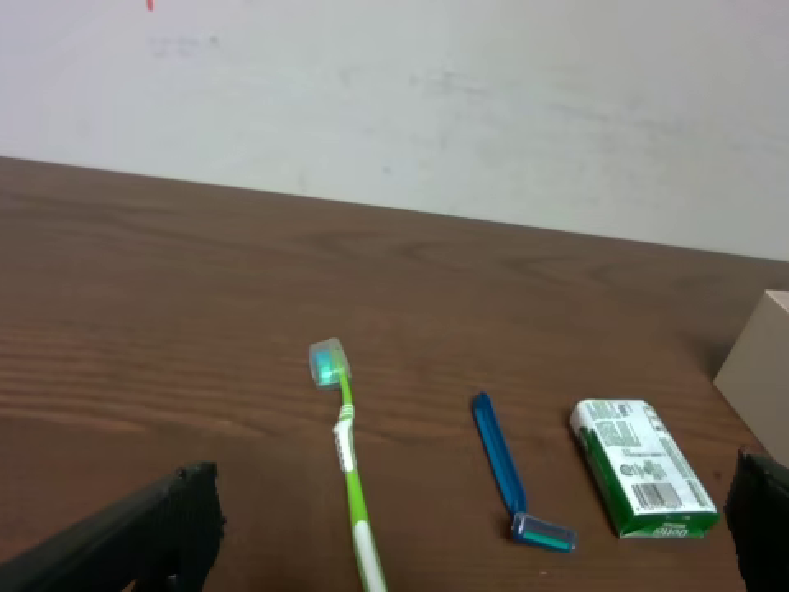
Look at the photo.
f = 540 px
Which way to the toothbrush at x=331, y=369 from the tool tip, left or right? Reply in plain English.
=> The side of the gripper that the toothbrush at x=331, y=369 is on is the left.
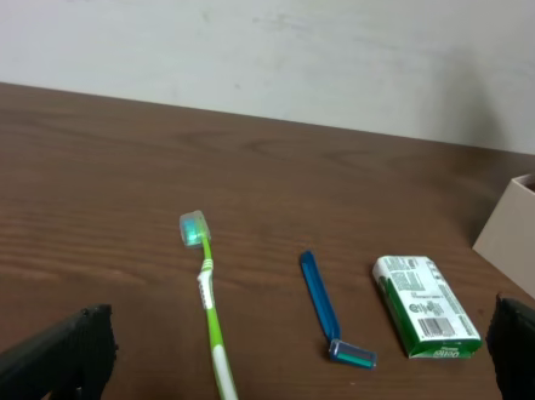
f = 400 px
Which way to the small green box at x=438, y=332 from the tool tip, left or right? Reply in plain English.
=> The side of the gripper that the small green box at x=438, y=332 is on is the right.
